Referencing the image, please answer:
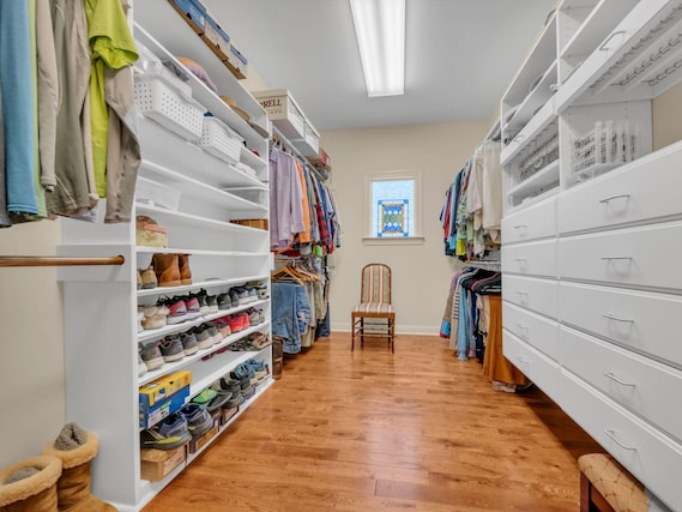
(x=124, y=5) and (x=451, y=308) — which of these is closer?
(x=124, y=5)

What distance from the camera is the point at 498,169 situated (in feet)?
7.31

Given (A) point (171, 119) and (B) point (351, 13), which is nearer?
(A) point (171, 119)

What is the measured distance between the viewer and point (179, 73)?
55.7 inches

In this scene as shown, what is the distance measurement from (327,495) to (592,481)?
2.87 feet

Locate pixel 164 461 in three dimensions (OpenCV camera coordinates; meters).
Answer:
(-0.66, 0.77, 1.14)

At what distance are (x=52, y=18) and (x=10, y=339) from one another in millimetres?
977

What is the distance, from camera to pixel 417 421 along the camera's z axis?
5.21 feet

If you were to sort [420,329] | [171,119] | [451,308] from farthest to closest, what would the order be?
[420,329], [451,308], [171,119]

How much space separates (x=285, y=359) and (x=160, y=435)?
1.54 metres

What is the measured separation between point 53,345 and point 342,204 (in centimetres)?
311

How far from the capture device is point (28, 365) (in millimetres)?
1052

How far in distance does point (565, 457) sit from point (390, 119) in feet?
11.2

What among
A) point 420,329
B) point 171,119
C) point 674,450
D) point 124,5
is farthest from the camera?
point 420,329

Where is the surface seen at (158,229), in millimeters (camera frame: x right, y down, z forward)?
(-755, -111, 1260)

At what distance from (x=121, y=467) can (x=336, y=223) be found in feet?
8.29

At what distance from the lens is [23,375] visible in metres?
1.04

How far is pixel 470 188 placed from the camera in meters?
2.32

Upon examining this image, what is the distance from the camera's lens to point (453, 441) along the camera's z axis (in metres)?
1.39

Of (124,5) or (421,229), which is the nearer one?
(124,5)

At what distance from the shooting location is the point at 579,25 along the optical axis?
1.33 meters

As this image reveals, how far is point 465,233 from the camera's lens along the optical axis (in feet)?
8.43

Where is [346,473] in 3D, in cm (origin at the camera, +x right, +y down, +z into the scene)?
(3, 90, 121)
